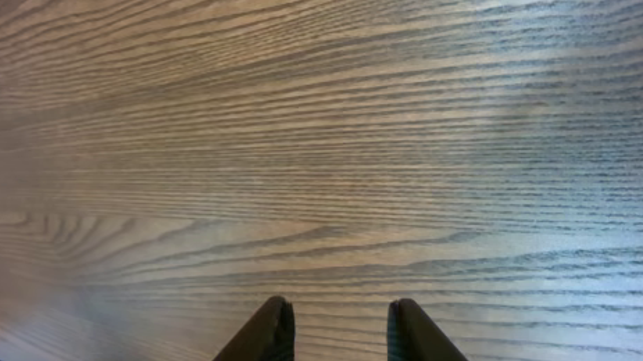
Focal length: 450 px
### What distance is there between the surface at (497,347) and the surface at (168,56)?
9.0 inches

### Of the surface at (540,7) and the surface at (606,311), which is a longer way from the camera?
the surface at (606,311)

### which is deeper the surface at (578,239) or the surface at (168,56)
the surface at (168,56)

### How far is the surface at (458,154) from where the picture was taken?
7.2 inches

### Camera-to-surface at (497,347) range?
8.4 inches

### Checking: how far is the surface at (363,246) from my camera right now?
9.2 inches

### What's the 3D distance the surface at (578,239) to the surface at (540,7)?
3.5 inches

